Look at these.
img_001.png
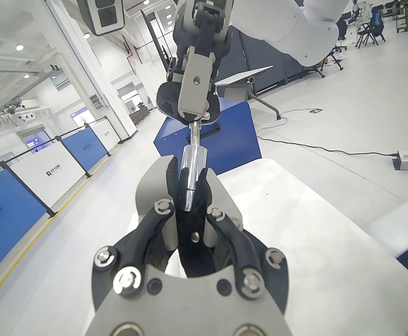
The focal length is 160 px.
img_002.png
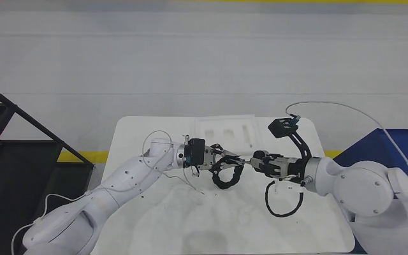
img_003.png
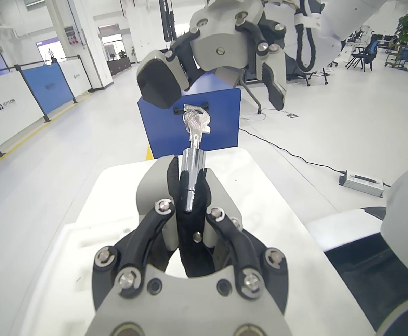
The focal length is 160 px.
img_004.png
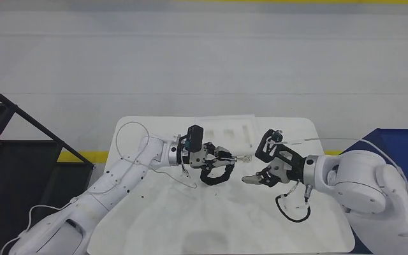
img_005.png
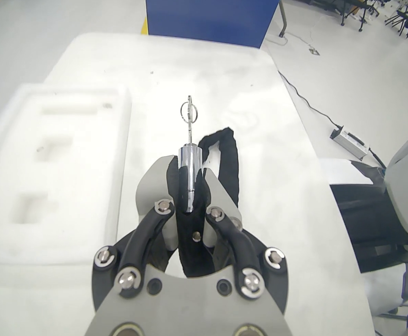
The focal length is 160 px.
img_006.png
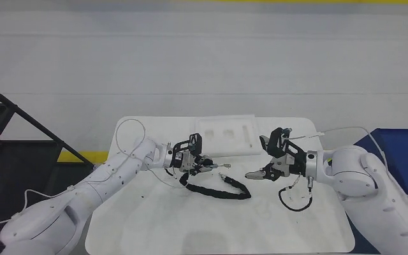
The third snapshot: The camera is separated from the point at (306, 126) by 2.17m.
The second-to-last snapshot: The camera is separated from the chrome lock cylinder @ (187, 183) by 0.11m.
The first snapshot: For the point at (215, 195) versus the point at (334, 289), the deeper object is the point at (334, 289).
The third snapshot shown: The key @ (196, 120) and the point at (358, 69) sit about 6.55m from each other.
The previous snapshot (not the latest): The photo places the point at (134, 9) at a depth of 1.82m.
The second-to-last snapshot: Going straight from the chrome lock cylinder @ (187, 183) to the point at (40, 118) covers 0.31m.
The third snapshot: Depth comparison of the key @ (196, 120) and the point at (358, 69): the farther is the point at (358, 69).
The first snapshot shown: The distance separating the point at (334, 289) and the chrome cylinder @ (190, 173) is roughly 0.32m.
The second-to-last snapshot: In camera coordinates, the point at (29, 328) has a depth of 0.14m.
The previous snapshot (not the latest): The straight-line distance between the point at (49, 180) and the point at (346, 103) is 2.26m.
